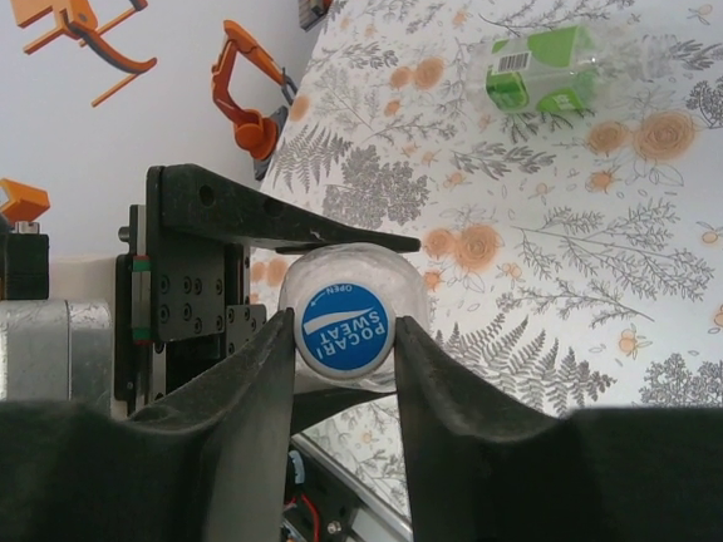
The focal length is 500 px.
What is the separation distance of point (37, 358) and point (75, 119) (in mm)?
583

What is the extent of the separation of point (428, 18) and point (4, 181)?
1.722 feet

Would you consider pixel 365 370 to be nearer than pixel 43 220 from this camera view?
Yes

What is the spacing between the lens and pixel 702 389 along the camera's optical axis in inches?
13.13

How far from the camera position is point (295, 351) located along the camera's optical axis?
0.451ft

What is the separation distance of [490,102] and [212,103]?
0.406 meters

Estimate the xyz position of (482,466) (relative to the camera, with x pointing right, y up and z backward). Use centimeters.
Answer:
(1.3, -2.1, -5.4)

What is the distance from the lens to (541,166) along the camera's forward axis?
442mm

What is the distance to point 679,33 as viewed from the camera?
391mm

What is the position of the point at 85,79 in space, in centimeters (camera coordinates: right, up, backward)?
(-33.1, 23.0, -57.6)

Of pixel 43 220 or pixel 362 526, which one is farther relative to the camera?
pixel 43 220

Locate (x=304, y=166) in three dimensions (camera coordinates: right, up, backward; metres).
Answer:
(-0.077, 0.141, -0.661)

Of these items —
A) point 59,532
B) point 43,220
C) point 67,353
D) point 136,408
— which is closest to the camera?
point 59,532

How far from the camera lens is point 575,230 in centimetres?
41.0

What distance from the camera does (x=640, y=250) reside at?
1.232ft

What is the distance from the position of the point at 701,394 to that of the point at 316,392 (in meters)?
0.278

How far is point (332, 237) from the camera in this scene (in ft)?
0.682

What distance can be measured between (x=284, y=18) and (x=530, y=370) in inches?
24.66

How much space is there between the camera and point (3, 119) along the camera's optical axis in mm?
531

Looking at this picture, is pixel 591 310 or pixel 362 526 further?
pixel 362 526

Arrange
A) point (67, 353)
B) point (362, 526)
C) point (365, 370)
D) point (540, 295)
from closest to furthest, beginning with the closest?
point (67, 353) → point (365, 370) → point (540, 295) → point (362, 526)

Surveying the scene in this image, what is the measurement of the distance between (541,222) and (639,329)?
0.386 ft

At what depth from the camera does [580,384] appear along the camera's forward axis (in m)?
0.382
